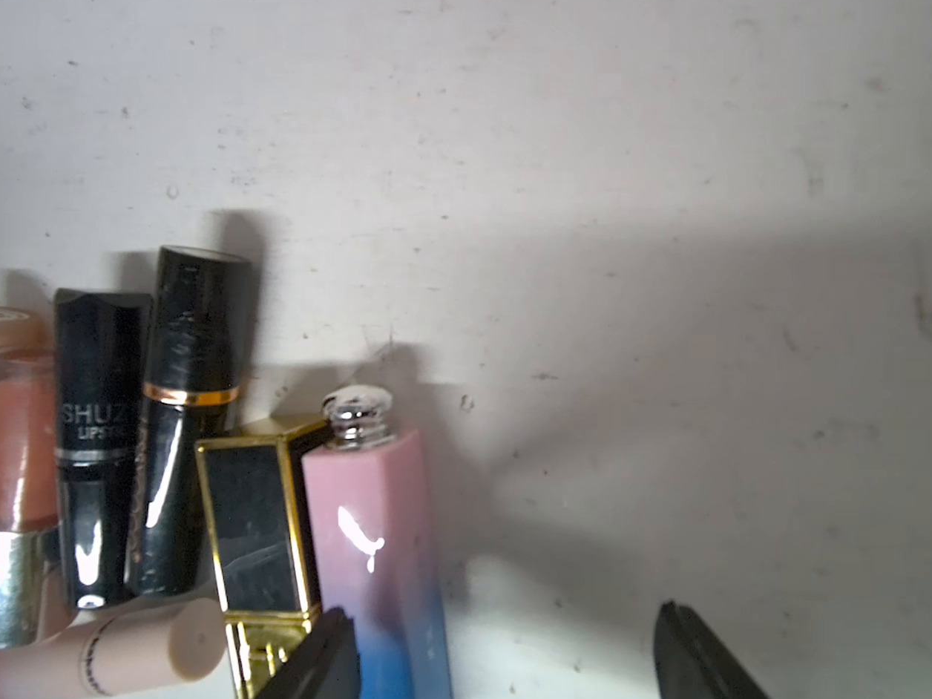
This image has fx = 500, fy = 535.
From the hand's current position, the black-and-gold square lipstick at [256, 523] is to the left.
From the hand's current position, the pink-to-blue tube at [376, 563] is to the left.
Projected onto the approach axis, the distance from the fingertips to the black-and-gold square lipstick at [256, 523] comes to 2 cm.
